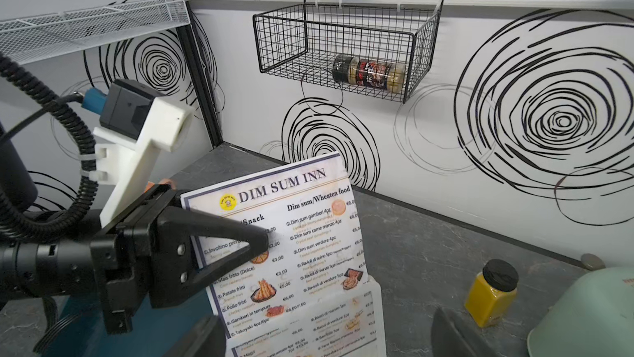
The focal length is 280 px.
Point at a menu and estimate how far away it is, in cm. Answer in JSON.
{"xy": [295, 200], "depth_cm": 24.5}
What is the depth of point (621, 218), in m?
0.481
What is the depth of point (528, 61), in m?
0.450
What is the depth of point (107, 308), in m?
0.173
